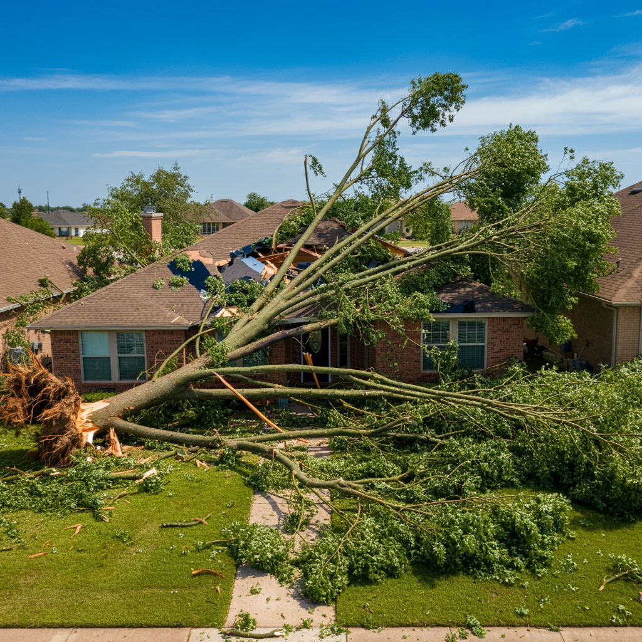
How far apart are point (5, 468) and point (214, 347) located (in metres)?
4.23

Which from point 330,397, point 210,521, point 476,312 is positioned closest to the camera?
point 210,521

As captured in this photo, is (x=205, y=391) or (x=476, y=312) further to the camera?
(x=476, y=312)

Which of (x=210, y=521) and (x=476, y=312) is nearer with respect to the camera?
(x=210, y=521)

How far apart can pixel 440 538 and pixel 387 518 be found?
2.83 ft

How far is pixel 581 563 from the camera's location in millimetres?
7316

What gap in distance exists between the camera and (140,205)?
40156 mm

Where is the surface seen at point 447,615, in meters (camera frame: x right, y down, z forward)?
(1.41, 3.29, 6.42)

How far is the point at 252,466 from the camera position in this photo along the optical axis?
10383 millimetres

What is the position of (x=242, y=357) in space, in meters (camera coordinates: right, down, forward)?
(-1.67, 0.77, 12.24)

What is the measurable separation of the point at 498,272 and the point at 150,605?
11.9m

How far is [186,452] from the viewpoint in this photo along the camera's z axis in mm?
10617

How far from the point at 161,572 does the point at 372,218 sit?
453 inches

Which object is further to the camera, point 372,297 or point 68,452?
point 372,297

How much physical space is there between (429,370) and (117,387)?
7.80m

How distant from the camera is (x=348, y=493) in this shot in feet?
27.7

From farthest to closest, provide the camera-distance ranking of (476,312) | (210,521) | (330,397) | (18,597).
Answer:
(476,312) > (330,397) > (210,521) > (18,597)

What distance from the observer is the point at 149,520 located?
8.49 m

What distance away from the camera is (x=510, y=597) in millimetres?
6699

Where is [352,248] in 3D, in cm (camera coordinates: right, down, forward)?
(74, -172, 1369)

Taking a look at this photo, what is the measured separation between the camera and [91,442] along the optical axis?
1039cm

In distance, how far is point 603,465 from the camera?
8641 millimetres

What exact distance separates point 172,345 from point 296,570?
308 inches
